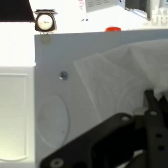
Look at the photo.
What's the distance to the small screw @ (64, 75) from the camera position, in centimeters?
20.7 centimeters

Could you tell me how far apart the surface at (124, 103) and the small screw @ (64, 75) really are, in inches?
2.7 inches

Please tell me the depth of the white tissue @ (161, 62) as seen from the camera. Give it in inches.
6.2 inches

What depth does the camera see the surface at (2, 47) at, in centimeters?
208.8 centimeters

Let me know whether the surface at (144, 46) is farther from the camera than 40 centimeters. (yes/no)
No

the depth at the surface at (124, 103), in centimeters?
17.6 centimeters

